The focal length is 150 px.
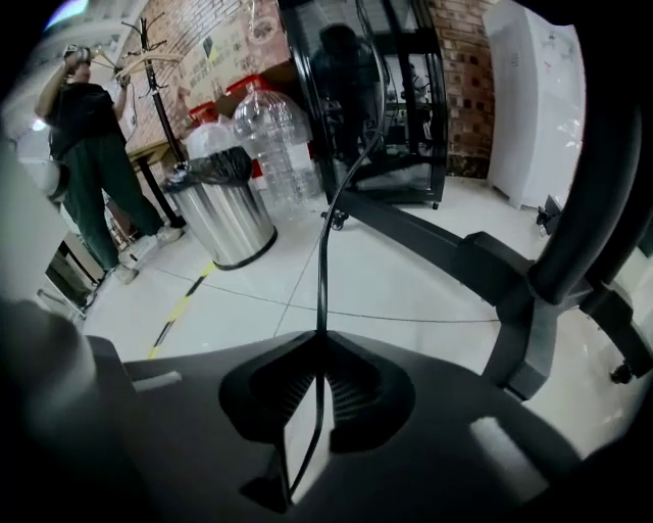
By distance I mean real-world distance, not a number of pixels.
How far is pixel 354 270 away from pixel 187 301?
472mm

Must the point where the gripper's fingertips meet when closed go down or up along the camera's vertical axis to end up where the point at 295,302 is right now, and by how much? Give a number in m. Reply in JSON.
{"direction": "down", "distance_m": 0.036}

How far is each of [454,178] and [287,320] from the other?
0.976 meters

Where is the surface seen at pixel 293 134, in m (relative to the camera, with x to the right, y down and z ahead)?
(-0.095, -0.371, 0.389)

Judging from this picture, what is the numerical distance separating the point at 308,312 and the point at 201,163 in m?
0.362

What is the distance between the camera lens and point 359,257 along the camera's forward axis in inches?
13.65

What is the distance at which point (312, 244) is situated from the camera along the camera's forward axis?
41.7cm

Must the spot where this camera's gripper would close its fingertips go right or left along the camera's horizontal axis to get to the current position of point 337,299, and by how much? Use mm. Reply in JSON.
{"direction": "right", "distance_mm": 30}

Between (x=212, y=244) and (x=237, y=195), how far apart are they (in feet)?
0.498

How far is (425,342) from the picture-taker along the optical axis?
19.1 cm

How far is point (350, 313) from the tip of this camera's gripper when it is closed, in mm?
165

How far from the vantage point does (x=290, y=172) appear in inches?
18.12

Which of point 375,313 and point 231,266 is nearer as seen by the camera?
point 375,313

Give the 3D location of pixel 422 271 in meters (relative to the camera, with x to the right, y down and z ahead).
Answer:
(0.200, 0.028, 0.282)

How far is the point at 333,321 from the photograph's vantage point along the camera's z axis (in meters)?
0.252

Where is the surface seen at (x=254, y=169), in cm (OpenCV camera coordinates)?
(-20.7, -26.0, 39.6)

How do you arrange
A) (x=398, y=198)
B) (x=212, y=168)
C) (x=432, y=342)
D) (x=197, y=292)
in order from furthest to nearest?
(x=398, y=198)
(x=197, y=292)
(x=212, y=168)
(x=432, y=342)

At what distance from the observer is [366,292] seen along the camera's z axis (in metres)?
0.279

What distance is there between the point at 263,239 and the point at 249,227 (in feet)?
0.194

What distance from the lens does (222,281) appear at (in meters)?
0.381

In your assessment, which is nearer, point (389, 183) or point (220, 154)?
point (220, 154)

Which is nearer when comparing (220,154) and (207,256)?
(220,154)

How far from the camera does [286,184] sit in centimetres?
48.4

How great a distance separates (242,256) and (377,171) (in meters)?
0.465

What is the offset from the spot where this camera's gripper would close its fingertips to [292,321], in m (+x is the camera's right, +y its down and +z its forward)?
(-0.052, 0.063, 0.158)

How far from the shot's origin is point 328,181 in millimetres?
469

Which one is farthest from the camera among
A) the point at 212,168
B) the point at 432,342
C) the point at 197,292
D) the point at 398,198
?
the point at 398,198
